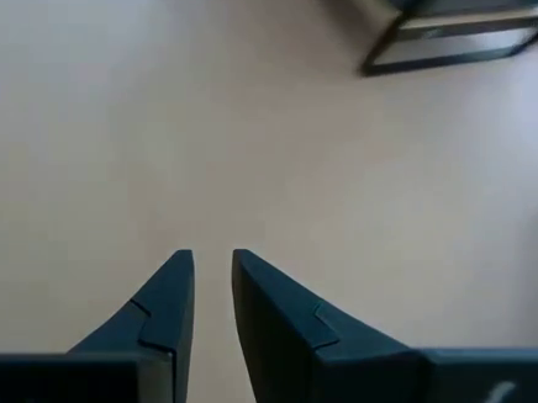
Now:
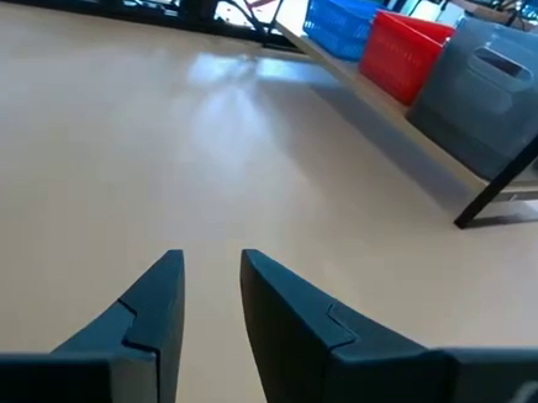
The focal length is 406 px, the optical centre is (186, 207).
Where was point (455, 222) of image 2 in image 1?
[363, 66]
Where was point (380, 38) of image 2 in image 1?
out of view
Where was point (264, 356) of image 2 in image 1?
on the gripper
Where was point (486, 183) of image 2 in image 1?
[398, 11]
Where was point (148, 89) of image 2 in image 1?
out of view
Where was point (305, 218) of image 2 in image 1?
[144, 69]
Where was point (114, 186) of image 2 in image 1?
out of view
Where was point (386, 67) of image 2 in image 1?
out of view
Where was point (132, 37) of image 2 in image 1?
out of view
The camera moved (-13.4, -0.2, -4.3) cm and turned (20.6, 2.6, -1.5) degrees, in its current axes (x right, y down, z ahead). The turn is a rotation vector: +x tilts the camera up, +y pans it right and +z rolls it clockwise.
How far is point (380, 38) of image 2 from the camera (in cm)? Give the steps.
Match in image 1: out of view, so can't triangulate
Estimated depth ~ 47.0 cm
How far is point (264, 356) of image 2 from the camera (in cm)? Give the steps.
Match in image 1: it moves with the camera, so can't triangulate
Estimated depth ~ 9.0 cm
